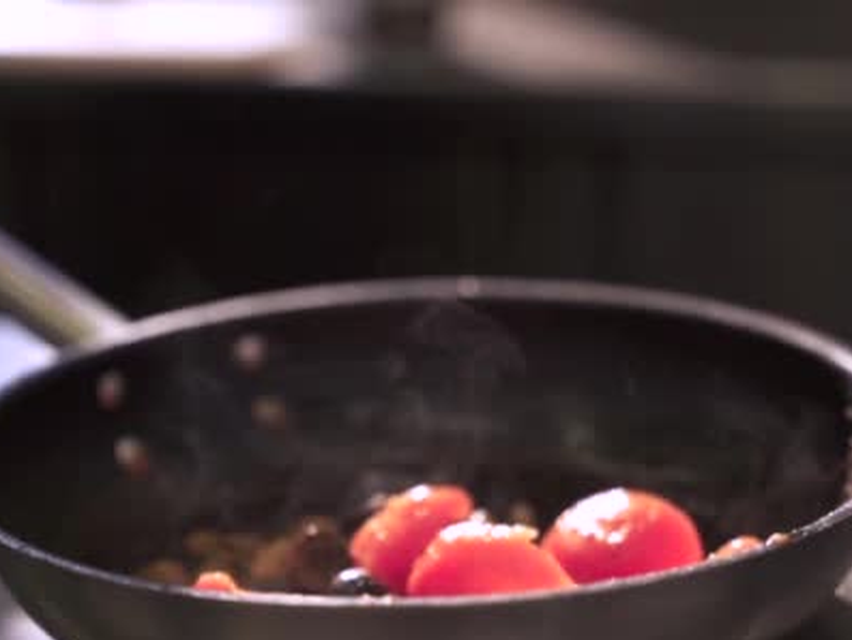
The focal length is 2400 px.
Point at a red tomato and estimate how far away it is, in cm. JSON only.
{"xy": [486, 563], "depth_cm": 57.4}
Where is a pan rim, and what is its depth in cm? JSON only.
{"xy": [479, 293], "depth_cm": 70.5}
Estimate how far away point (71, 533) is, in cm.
66.4
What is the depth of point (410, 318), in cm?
71.0
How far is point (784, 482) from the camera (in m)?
0.66
